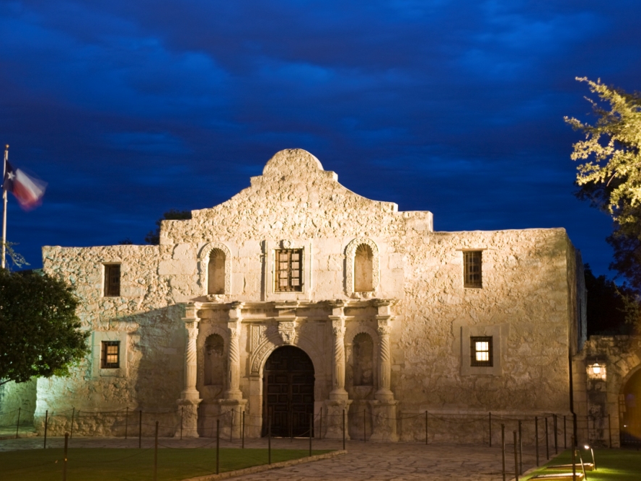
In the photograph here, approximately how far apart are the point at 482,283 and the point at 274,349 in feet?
22.2

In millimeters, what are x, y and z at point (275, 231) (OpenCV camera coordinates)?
(-1442, -275, 28459)

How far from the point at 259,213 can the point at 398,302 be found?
5.46 meters

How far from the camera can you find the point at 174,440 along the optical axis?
88.3ft

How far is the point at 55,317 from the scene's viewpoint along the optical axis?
1083 inches

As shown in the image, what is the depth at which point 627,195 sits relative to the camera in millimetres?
18246

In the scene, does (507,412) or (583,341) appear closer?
(507,412)

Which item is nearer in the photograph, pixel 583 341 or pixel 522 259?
pixel 522 259

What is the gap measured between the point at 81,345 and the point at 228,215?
6148 millimetres

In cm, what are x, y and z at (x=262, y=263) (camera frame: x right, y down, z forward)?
(-183, 73, 2842)

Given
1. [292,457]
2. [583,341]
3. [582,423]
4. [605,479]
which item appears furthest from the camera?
[583,341]

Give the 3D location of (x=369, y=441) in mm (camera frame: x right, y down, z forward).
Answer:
(1422, 5834, 25952)

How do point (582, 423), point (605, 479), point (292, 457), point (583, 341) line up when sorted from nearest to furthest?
point (605, 479), point (292, 457), point (582, 423), point (583, 341)

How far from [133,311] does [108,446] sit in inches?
216

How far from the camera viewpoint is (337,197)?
28.1 m

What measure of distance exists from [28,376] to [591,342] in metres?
16.5

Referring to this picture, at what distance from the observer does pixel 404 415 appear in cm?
2630

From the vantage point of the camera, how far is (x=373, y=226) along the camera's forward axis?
27590 millimetres

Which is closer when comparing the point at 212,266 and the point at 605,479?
the point at 605,479

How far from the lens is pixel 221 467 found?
1803cm

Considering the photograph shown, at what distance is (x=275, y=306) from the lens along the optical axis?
2780 cm

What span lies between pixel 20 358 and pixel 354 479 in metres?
13.8

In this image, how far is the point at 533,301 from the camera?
25.8 meters
